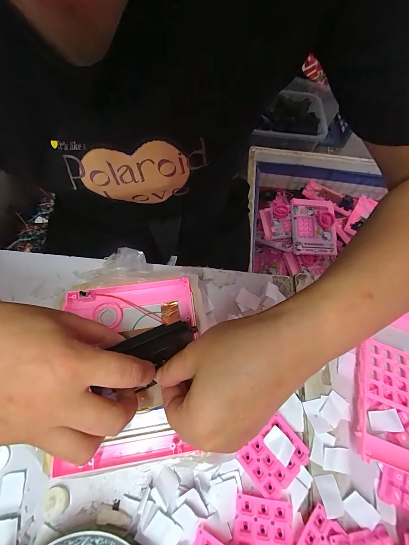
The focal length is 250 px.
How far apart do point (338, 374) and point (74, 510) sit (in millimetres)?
291

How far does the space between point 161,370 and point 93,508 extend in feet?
0.504

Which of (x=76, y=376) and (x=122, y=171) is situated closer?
(x=76, y=376)

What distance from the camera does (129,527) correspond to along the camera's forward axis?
21.4 cm

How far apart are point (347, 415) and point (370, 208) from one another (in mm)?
703

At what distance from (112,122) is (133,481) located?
0.327 metres

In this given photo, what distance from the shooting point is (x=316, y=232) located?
2.258 ft

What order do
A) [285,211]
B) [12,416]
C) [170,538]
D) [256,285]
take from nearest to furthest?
[12,416] < [170,538] < [256,285] < [285,211]

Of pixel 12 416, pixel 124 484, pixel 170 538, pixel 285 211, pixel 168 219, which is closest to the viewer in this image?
pixel 12 416

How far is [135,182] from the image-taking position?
0.243 metres

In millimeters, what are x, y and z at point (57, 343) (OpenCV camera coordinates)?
(-91, 44, 151)

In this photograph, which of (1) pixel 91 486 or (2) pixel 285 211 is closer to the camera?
(1) pixel 91 486

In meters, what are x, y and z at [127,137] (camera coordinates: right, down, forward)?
(-0.067, -0.117, 0.212)

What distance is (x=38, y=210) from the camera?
2.590 feet

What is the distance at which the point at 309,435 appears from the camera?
0.819ft

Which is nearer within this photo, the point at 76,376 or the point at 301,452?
the point at 76,376

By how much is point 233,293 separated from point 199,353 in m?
0.162

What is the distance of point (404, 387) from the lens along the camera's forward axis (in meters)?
0.260

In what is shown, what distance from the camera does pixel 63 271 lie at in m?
0.318

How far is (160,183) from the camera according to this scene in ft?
0.816

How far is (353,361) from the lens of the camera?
281mm

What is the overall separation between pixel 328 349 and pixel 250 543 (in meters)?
0.203

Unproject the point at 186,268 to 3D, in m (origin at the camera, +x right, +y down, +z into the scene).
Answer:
(-0.025, -0.005, 0.327)
